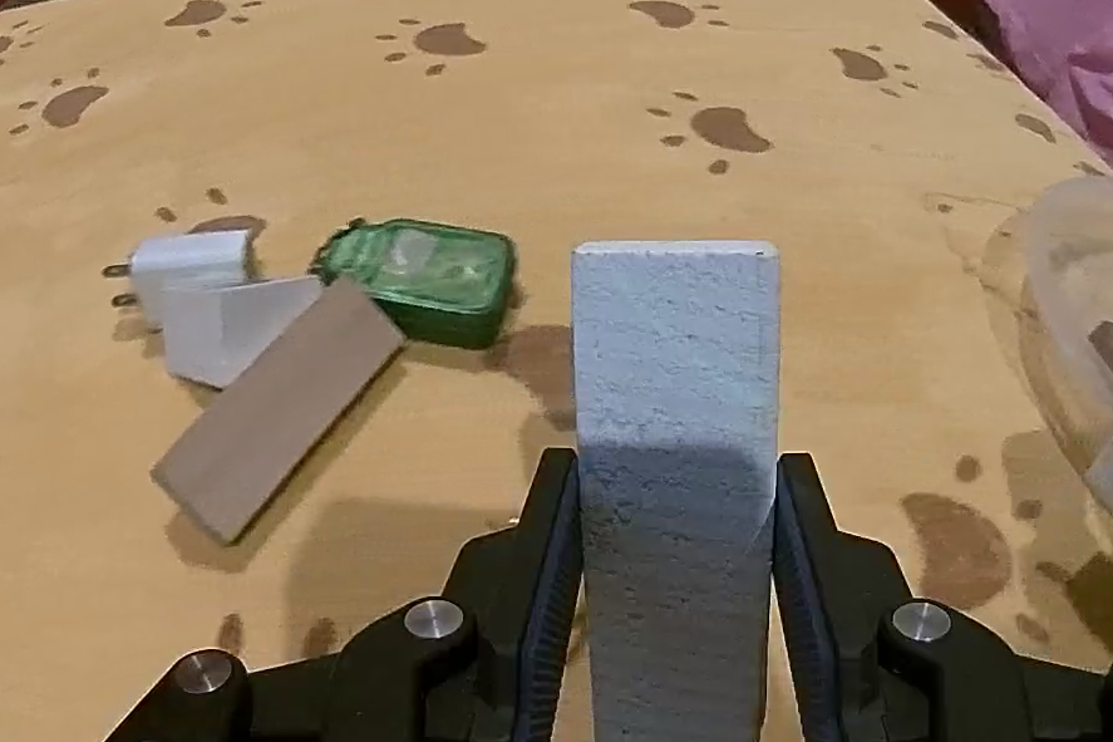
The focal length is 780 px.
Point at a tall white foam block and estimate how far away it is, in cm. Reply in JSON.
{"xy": [678, 402], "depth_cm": 10.8}
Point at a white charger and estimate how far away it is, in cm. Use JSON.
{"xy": [188, 270], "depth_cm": 22.0}
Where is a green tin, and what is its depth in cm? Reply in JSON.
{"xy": [420, 276], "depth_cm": 25.0}
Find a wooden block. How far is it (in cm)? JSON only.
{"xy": [282, 414], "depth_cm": 19.7}
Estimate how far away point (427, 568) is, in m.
0.195
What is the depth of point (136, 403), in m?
0.209
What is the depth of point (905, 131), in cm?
42.5
